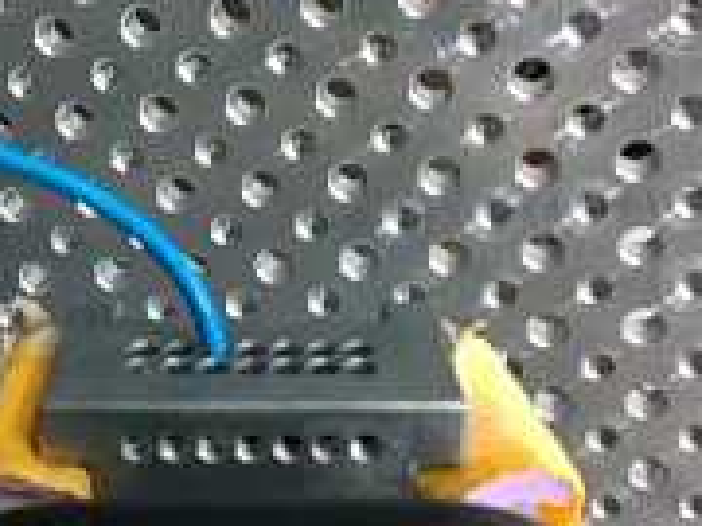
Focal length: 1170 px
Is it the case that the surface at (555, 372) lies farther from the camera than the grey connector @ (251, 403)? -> yes
